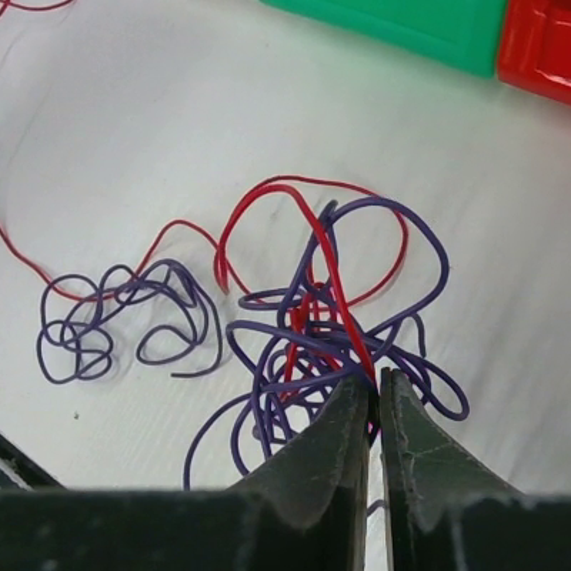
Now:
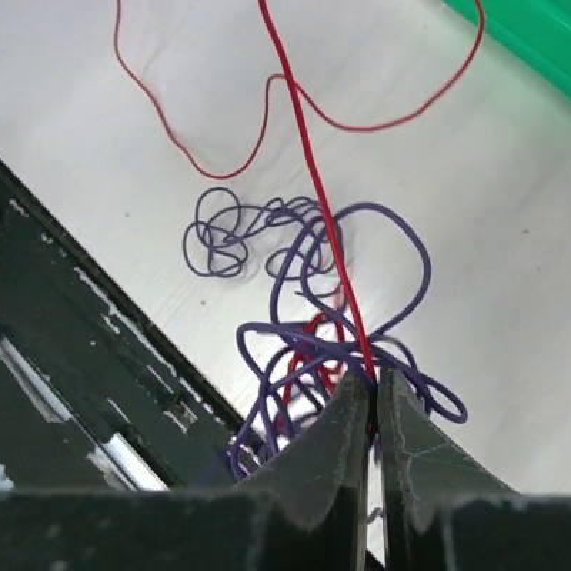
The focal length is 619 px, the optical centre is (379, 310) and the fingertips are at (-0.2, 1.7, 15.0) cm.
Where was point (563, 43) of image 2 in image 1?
out of view
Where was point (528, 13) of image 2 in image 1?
out of view
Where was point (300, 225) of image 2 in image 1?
[167, 295]
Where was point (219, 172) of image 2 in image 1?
[65, 261]
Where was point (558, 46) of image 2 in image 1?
out of view
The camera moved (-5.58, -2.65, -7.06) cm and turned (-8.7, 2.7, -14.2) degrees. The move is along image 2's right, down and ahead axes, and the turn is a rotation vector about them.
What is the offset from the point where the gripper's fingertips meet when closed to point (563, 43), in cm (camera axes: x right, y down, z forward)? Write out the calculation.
Same point in image 1: out of view, so can't triangulate
Depth ~ 28.4 cm
Right of the camera ~ 8.5 cm
Down from the camera ~ -12.4 cm
From the fingertips = (right, down, depth) - fingertips = (8.5, -12.4, 28.4) - (-0.2, 1.7, 15.0) = (8.7, -14.1, 13.4) cm
Between the fingers? no
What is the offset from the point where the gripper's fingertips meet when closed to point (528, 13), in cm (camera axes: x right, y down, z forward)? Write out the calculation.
Same point in image 1: out of view, so can't triangulate
Depth ~ 28.8 cm
Right of the camera = (x - centre x) * depth / focal length = (528 - 379) * 28.8 / 619 = 6.9 cm
Down from the camera = (y - centre y) * depth / focal length = (13 - 310) * 28.8 / 619 = -13.8 cm
From the fingertips = (right, down, depth) - fingertips = (6.9, -13.8, 28.8) - (-0.2, 1.7, 15.0) = (7.1, -15.5, 13.8) cm
Between the fingers? no
